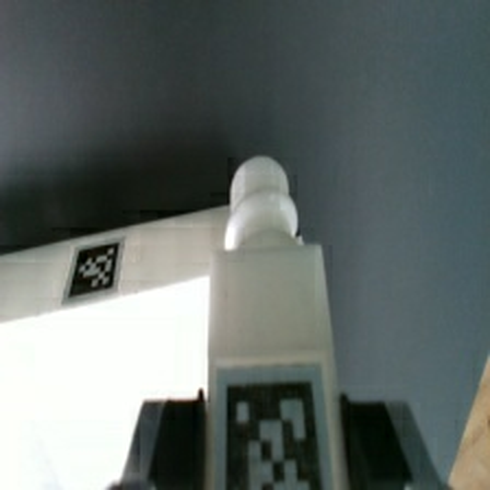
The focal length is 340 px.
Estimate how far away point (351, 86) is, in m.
0.170
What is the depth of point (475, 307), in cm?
24.1
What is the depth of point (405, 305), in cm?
22.9
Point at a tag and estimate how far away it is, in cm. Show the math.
Position in the image: (95, 265)
Opposite edges: (72, 268), (118, 275)
Span in pixels = sqrt((118 - 72)**2 + (275 - 268)**2) = 47 px
True span ~ 2.3 cm
Distance from the camera = focal length * true span / span in pixels = 340 * 2.3 / 47 = 16.6 cm
